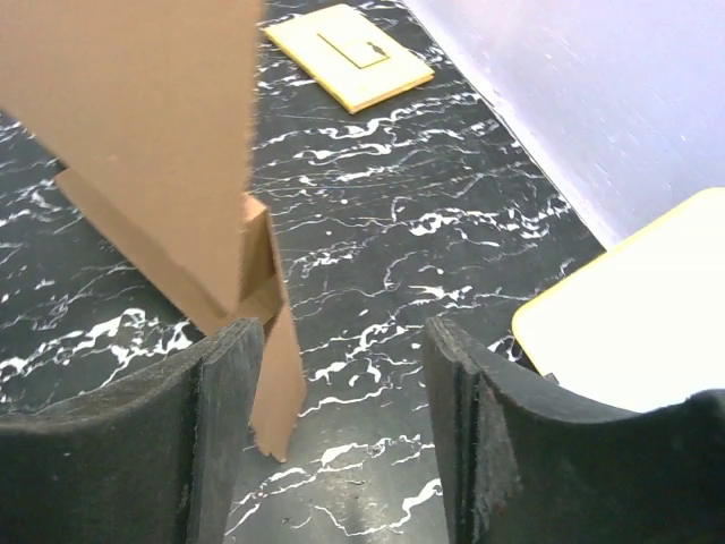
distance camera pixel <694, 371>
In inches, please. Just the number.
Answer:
13.4
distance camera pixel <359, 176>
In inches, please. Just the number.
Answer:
21.1
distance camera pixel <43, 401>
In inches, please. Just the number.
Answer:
14.6
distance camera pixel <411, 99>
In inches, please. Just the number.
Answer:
24.5
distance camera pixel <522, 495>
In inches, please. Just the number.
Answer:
2.9
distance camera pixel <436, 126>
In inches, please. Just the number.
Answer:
23.4
